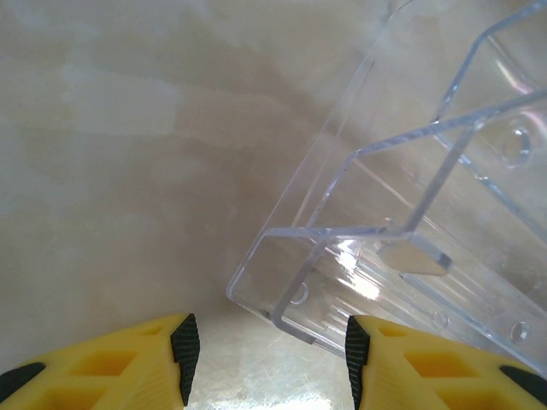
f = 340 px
Going by depth from the camera, is the point at <111, 356> the nearer one relative to the point at <425, 317>?
Yes.
What's the z-distance of the point at <255, 123> from the camera in millimeters? Digits only.
94
Tell me how far into the scene the point at <332, 90> sits, measured from the camera. I need it in millimeters. Digits only.
101
Can you tell me whether the point at <315, 163> or the point at <382, 373> is closer to the camera?
point at <382, 373>
Could you tell me how far apart the point at <141, 184> and the point at <315, 163> really are in millimeters? Digits only.
50
Say how far the point at <382, 373> is from the point at <255, 123>. I need it in millimeters. Digits only.
69
What's the as-the-crow-flies distance from the point at <111, 356> to the point at <332, 90> in millimeters? Digits only.
91
